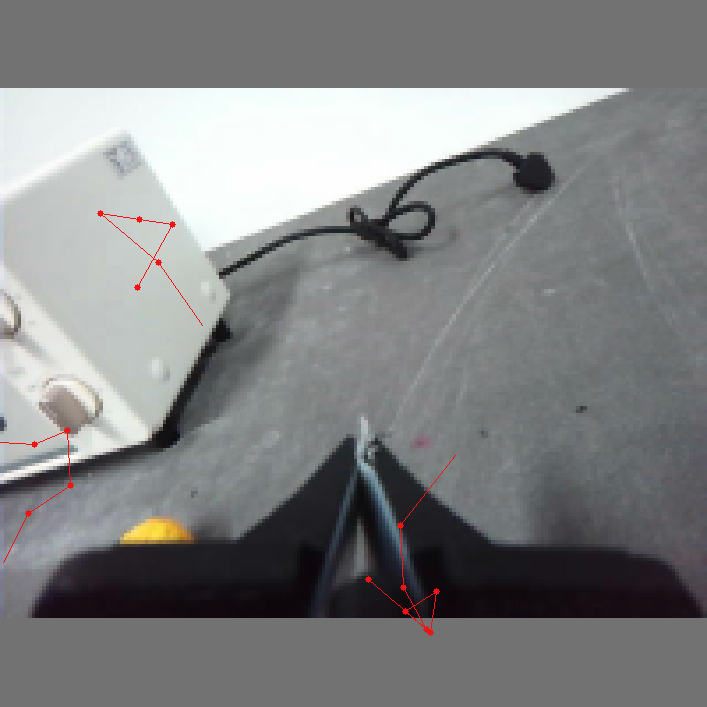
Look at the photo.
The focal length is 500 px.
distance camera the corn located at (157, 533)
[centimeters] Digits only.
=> 26.6
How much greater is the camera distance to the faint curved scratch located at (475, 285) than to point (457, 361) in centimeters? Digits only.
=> 6.8
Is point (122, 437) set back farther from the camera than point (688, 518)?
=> yes
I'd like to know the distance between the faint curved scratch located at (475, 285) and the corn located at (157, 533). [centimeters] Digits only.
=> 28.6
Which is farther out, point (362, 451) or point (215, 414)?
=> point (215, 414)
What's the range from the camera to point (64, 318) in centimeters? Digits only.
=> 30.5
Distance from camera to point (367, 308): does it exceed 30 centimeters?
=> yes
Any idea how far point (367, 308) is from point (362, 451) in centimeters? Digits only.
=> 33.5
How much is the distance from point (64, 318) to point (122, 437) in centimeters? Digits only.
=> 9.4
